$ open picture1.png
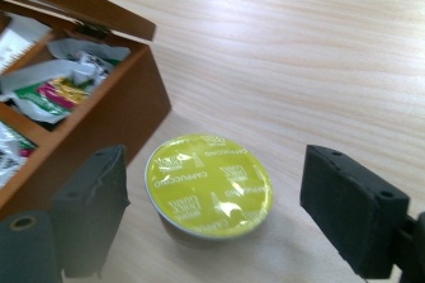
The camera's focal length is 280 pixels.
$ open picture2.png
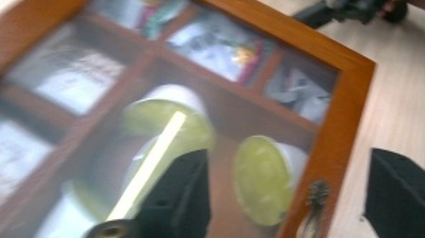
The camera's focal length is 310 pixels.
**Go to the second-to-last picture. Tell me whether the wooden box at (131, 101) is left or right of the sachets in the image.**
Right.

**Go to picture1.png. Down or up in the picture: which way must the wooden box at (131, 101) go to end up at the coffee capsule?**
Down.

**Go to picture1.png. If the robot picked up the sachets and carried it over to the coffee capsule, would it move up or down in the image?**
Down.

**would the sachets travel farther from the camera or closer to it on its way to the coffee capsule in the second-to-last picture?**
Closer.

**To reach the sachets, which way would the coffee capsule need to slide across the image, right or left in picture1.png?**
Left.

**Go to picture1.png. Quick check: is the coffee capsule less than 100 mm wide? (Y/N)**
Y.

